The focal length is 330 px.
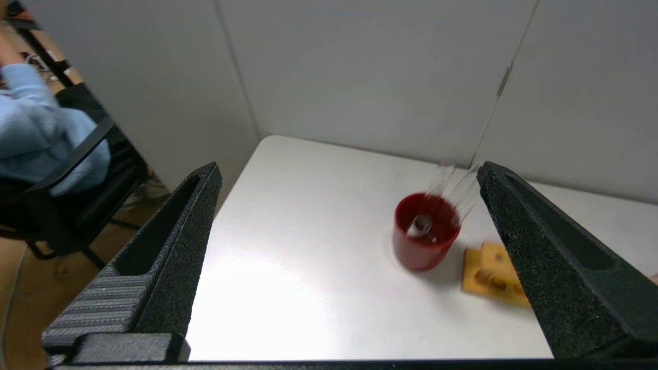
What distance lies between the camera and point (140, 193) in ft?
5.082

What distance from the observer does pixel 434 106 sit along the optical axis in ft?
1.649

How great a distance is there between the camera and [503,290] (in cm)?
43.8

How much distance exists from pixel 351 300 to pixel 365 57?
0.342 m

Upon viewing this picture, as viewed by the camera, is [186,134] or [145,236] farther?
[186,134]

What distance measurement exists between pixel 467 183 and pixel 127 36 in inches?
25.52

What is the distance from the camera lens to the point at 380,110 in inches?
21.29

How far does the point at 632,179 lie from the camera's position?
49.9 centimetres

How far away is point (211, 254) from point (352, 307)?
23.4 centimetres

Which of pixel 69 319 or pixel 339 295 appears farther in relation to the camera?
pixel 339 295

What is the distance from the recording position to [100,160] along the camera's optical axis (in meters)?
1.034

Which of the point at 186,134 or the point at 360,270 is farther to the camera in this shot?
the point at 186,134

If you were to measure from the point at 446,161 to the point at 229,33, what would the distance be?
41.9cm

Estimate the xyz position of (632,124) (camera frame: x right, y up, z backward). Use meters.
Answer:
(0.404, 0.076, -0.433)

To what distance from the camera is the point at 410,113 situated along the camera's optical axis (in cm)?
52.5

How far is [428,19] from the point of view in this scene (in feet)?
1.322

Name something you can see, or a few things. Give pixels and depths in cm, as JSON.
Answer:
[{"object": "rack", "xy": [491, 275], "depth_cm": 38.3}]

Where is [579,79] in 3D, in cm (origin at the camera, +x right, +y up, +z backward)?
(31.5, 12.7, -40.7)
